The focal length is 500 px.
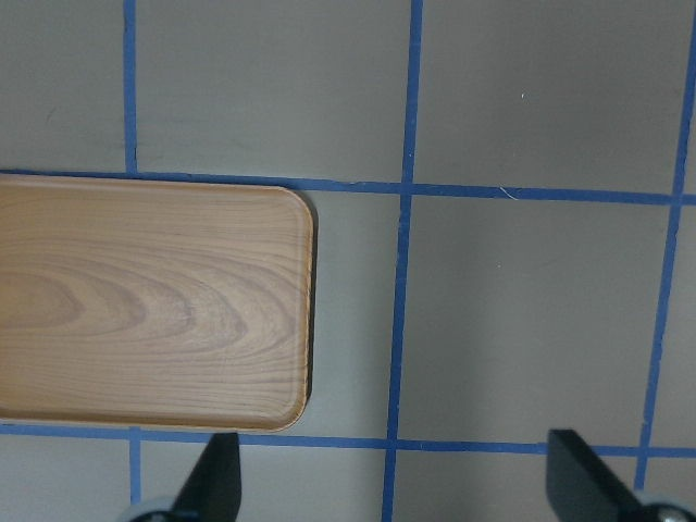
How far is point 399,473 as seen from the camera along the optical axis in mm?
485

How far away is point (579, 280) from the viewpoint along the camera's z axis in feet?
1.51

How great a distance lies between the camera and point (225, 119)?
44.0 cm

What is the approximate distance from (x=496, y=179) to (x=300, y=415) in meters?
0.28

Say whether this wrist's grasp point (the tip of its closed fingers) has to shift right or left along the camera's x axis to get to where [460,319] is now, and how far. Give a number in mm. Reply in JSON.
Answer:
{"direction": "right", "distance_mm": 89}

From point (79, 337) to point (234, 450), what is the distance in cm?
38.7

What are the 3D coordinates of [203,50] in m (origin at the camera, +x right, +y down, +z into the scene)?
(-0.126, -0.182, 0.433)

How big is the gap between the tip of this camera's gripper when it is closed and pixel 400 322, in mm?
307

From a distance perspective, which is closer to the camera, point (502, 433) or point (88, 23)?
point (88, 23)

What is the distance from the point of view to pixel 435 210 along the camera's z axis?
0.45 m

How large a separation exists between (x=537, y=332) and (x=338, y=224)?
209mm

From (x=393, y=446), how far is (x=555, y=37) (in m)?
0.40

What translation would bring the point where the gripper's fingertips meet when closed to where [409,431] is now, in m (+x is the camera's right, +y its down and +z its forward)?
(0.043, 0.102, 0.319)

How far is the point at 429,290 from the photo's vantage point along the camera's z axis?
0.46 meters

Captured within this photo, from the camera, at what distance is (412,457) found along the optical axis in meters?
0.48

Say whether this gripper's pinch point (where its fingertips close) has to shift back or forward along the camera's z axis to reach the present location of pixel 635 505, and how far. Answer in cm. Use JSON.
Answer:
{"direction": "back", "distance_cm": 5.0}

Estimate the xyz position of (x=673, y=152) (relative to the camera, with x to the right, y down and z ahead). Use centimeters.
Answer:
(28.7, -9.8, 44.7)

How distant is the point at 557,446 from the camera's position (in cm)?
14.0

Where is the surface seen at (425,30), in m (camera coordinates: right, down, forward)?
(0.064, -0.199, 0.432)

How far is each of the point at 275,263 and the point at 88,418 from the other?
23.1 cm

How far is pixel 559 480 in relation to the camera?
138 millimetres

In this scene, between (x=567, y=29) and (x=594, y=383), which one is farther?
(x=594, y=383)

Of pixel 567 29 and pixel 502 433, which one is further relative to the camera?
pixel 502 433

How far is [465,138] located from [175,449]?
0.39m

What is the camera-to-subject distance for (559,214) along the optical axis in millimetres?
453
